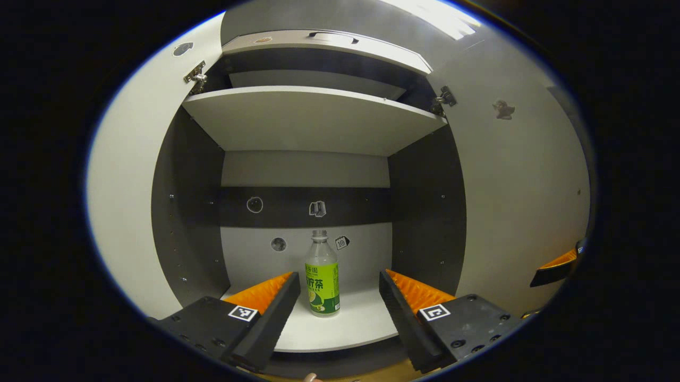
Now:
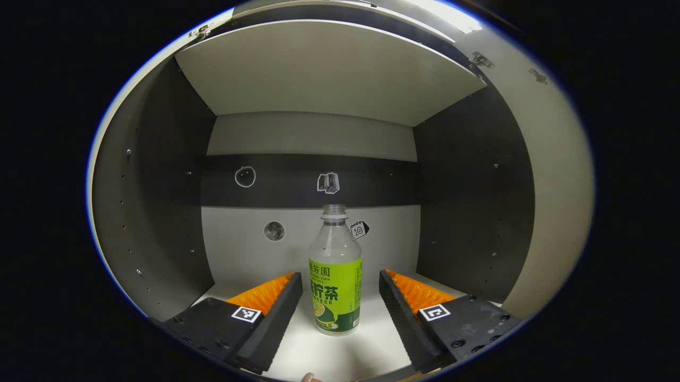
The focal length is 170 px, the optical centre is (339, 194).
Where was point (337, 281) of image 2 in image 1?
[322, 276]
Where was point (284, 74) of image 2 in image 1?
[280, 127]
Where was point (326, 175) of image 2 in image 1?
[315, 203]
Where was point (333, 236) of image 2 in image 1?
[319, 249]
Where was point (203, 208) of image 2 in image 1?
[221, 228]
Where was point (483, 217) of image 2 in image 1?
[435, 234]
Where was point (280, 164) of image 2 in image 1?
[281, 194]
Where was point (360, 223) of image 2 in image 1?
[342, 237]
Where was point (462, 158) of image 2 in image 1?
[421, 187]
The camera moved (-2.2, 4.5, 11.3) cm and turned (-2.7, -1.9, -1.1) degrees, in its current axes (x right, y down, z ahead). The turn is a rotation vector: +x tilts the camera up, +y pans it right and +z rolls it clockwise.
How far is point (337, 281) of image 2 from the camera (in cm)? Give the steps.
Match in image 1: (322, 276)
Lens distortion: too large to triangulate
Depth ≈ 15.9 cm
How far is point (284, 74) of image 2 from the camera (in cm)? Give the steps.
Match in image 1: (280, 127)
Lens distortion: too large to triangulate
Depth ≈ 19.6 cm
